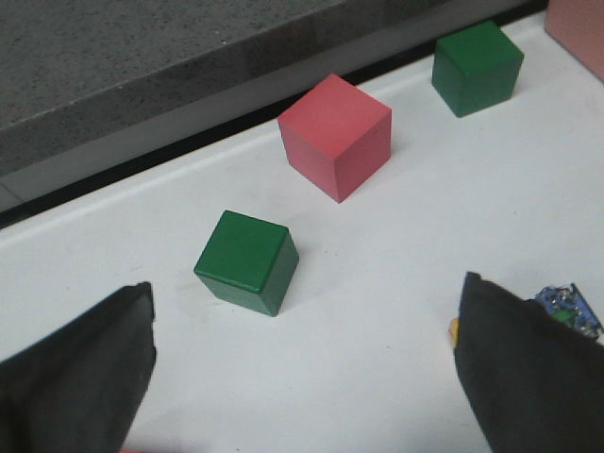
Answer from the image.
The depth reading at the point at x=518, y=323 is 8.5 cm.
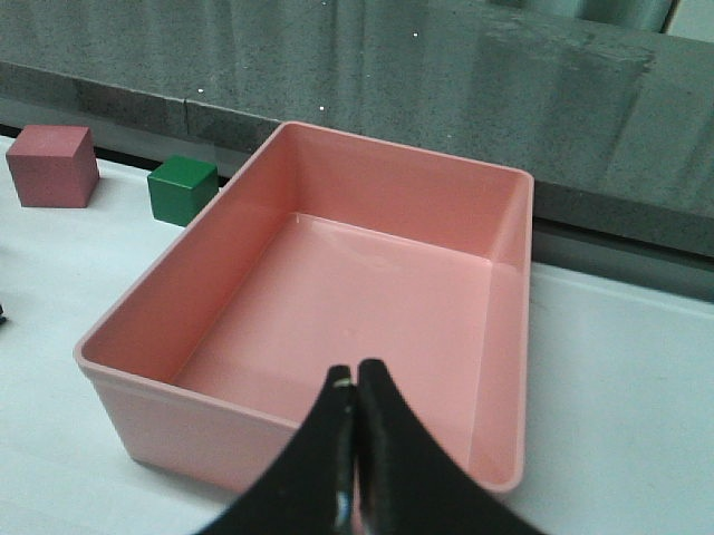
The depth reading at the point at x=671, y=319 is 52.1 cm.
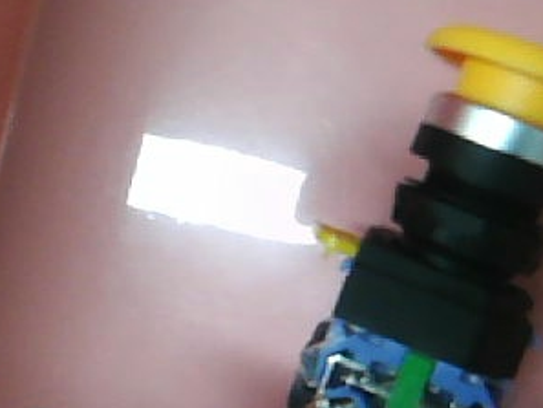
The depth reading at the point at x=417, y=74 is 18.1 cm.
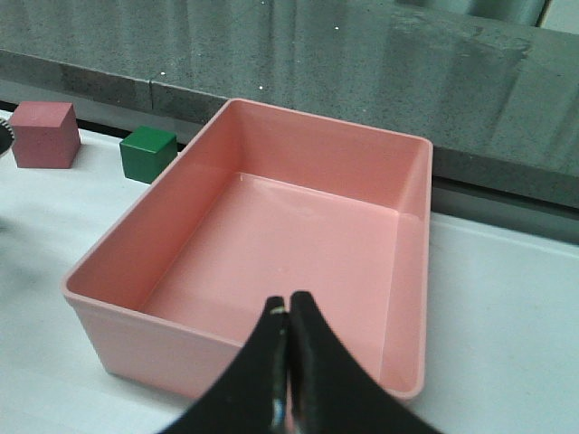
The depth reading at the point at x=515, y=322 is 44.2 cm.
